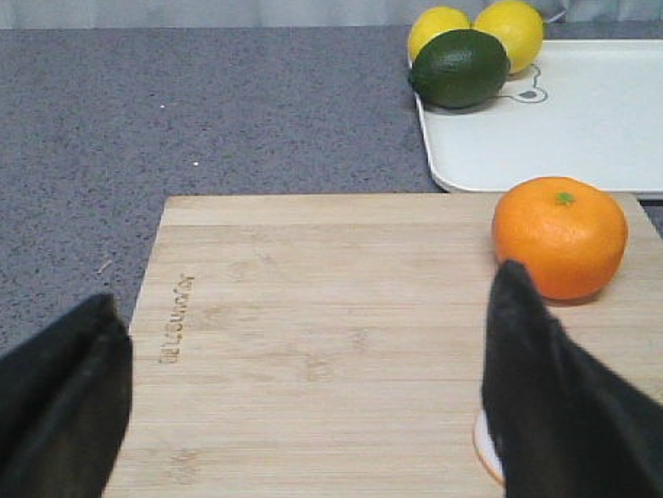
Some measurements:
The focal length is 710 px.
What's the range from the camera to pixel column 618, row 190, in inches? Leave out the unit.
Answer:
20.1
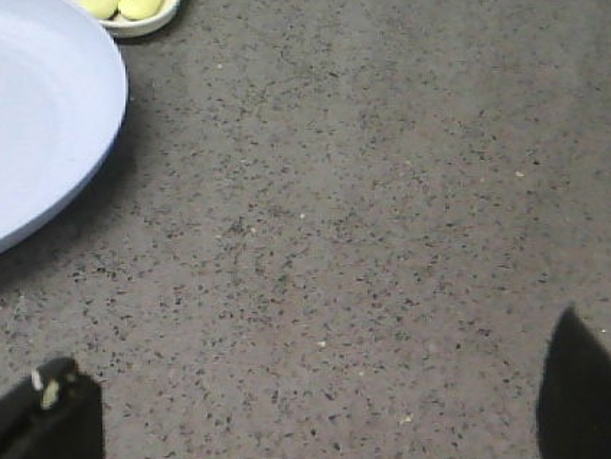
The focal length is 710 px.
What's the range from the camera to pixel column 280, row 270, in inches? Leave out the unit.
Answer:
12.6
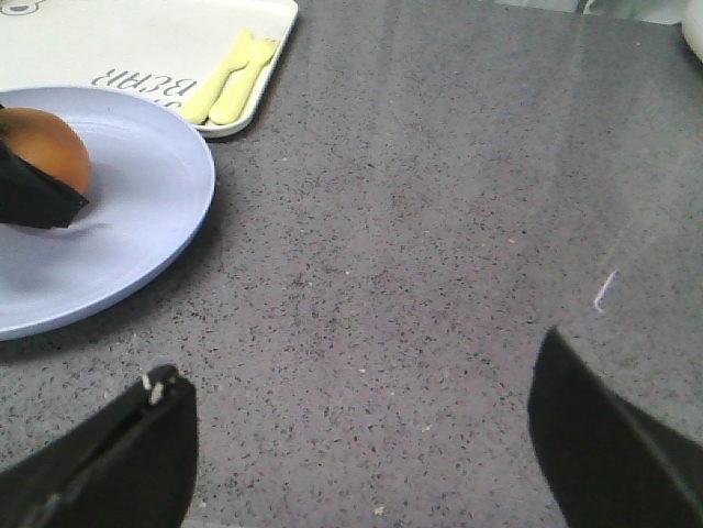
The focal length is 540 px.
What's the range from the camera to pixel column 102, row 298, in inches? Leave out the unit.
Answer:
10.8
